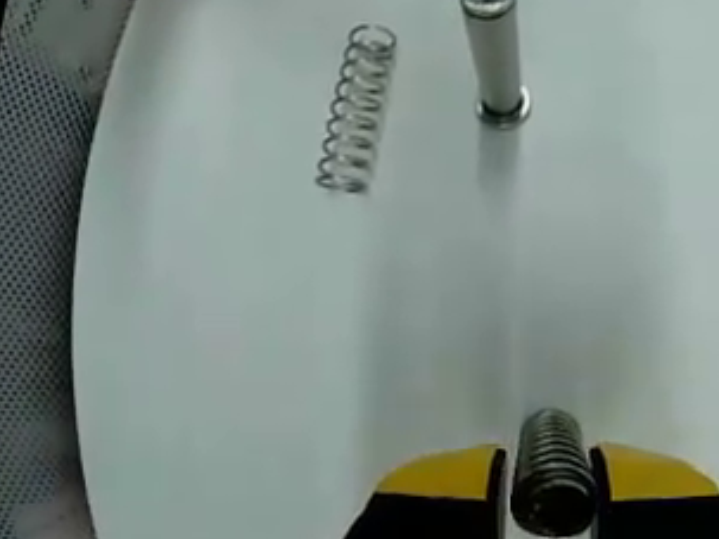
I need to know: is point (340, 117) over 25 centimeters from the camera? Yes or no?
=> no
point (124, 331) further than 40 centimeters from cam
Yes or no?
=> no
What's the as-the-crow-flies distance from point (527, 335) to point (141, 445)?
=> roughly 14.8 centimeters
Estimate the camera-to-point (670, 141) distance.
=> roughly 12.2 centimeters
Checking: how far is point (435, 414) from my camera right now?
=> roughly 13.7 centimeters
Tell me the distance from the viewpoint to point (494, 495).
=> roughly 8.6 centimeters
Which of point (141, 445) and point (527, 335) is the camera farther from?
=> point (141, 445)
